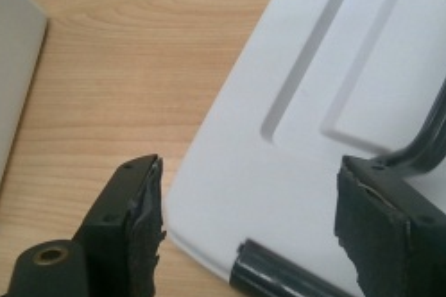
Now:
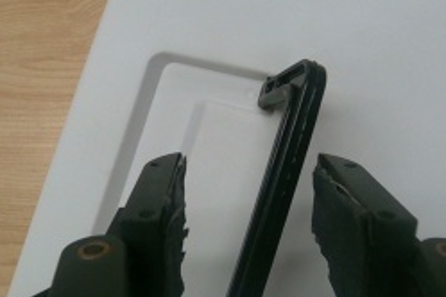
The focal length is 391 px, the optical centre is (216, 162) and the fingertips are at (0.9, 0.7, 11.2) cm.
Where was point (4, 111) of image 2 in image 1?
[193, 25]
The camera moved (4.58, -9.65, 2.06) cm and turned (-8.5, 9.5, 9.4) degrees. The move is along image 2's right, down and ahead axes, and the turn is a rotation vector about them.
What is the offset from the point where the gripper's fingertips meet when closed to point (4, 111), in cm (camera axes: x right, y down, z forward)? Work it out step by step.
Match in image 1: (193, 25)
Lens distortion: small
Without the rotation = (193, 25) rotated by (8.5, -9.5, -9.4) degrees = (93, -38)
Parallax in y = -38 - 111 = -149 px
Pixels from centre = -38 - 162 = -200 px
Depth = (focal length * move down - pixels from centre * move ahead) / parallax = (391 * (-9.65) - (-200) * 2.06) / (-149) = (-3773.15 - (-412)) / (-149) = -3361.15 / (-149) = 22.6 cm
Right of the camera = (x - centre x) * depth / focal length = (4 - 216) * 22.6 / 391 = -12.3 cm
Down from the camera = (y - centre y) * depth / focal length = (111 - 162) * 22.6 / 391 = -2.9 cm
From the fingertips = (right, down, depth) - fingertips = (-12.3, -2.9, 22.6) - (0.9, 0.7, 11.2) = (-13.2, -3.6, 11.4) cm
Between the fingers? no
